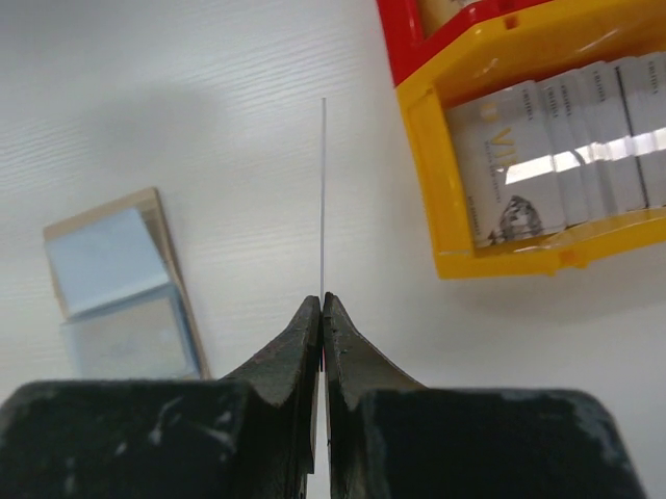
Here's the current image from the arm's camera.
Which of the two, the point at x=188, y=469 or the point at x=605, y=111, is further from the camera? point at x=605, y=111
Which of the two, the point at x=316, y=50 or the point at x=508, y=469, is further from the camera? point at x=316, y=50
Estimate depth: the point at x=185, y=338. In millimeters, please. Leave out the unit. 295
Give me the depth of the point at x=285, y=283. In millimeters, please. Leave out the unit. 289
I'm wondering how far the point at x=605, y=111 is from the point at x=285, y=283. In millimeters, please. Leave out the unit. 223
Find the distance between the point at x=517, y=363 and the camera. In millimeters, please. Leave out the unit. 262
Measure the straight-line distance from the point at x=188, y=469 to the point at x=185, y=338. In millimeters, please. Leave out the unit. 286
